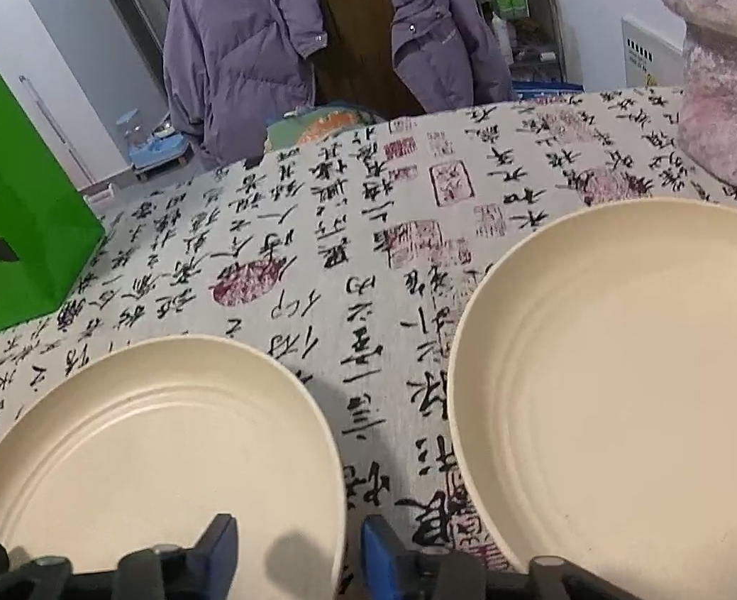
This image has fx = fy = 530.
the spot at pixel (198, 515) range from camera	171 mm
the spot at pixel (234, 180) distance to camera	404 mm
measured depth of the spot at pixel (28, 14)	1880 mm
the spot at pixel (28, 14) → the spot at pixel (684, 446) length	2818 mm
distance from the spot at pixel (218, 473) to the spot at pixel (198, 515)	18 mm
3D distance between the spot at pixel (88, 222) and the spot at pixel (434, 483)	362 mm
